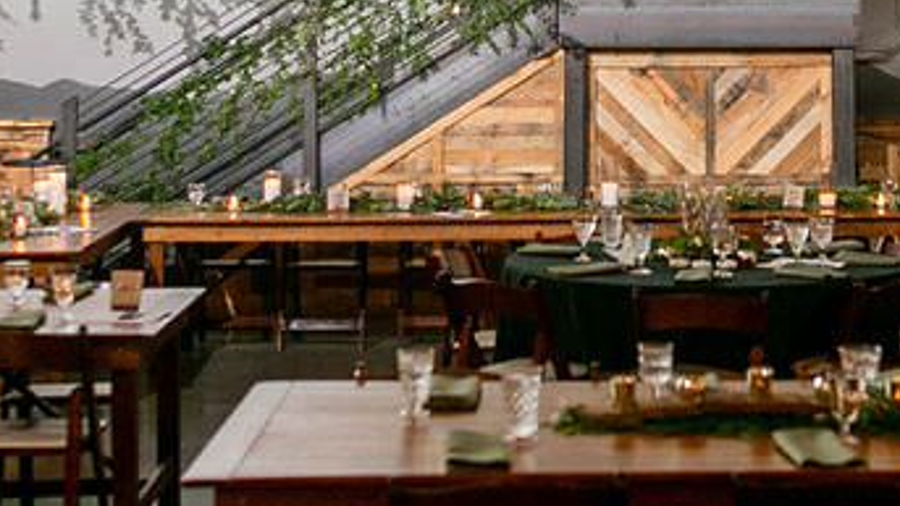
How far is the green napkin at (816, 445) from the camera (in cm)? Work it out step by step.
Edge pixels: (775, 447), (859, 447)
True span ≈ 18.3 cm
Span in the image = 859 − 775 = 84 px
Focal length ≈ 1790 px
Distance = focal length × true span / span in the image = 1790 × 18.3 / 84 = 390.0 cm
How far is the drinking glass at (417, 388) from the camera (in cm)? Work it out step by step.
Edge pixels: (415, 345), (415, 422)
True span ≈ 18.4 cm
Span in the image = 422 − 345 = 77 px
Distance = focal length × true span / span in the image = 1790 × 18.4 / 77 = 427.7 cm
